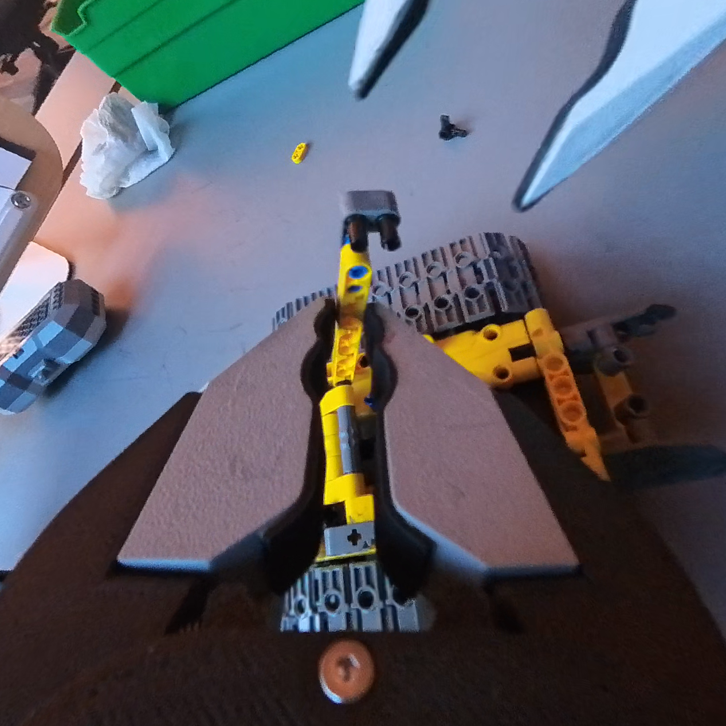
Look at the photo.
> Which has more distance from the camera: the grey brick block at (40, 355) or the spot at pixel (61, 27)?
It would be the spot at pixel (61, 27).
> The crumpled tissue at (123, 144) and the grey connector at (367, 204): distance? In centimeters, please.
The distance is about 37.4 cm.
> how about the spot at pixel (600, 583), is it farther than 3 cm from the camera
Yes
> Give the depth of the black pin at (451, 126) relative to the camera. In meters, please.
That's 0.269 m.
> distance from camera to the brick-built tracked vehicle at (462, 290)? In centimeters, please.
That's 17.9 cm.
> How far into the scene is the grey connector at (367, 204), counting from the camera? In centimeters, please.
Around 11.9 cm.
